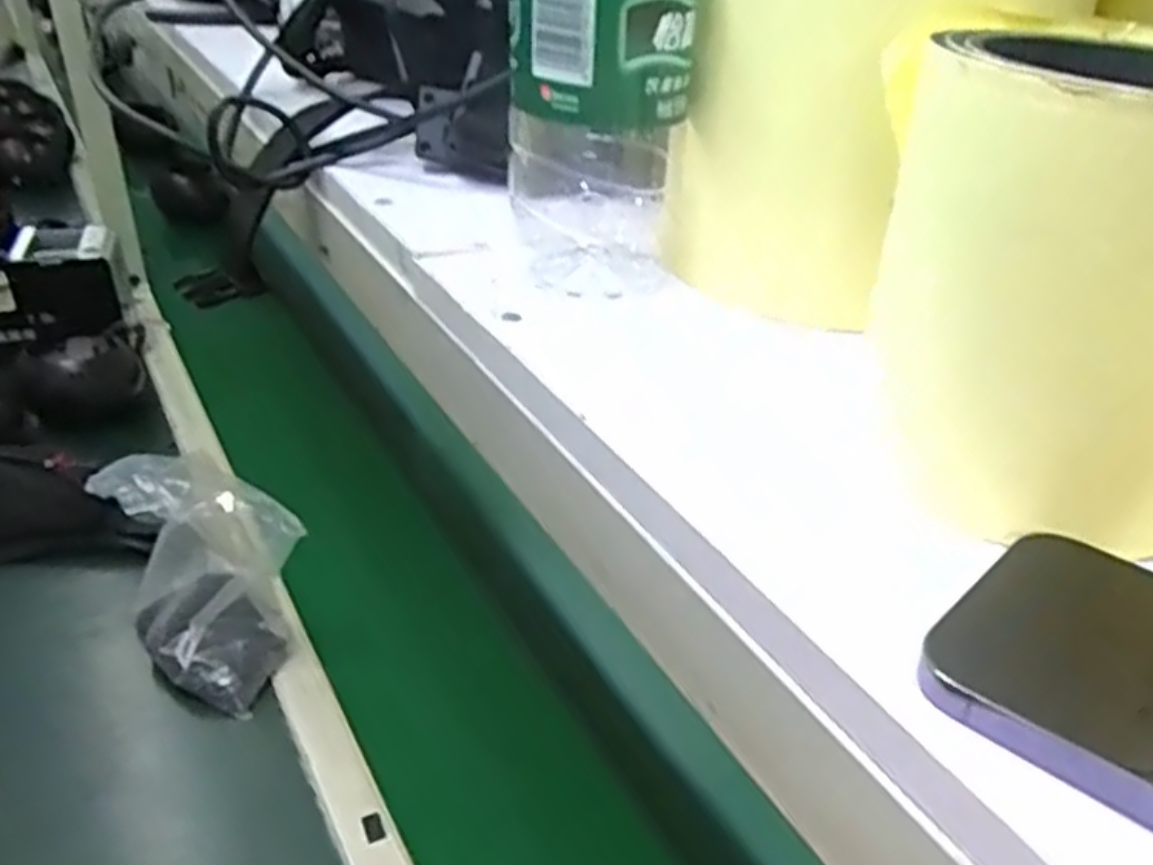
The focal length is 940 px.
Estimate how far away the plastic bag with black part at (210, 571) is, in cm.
82.2
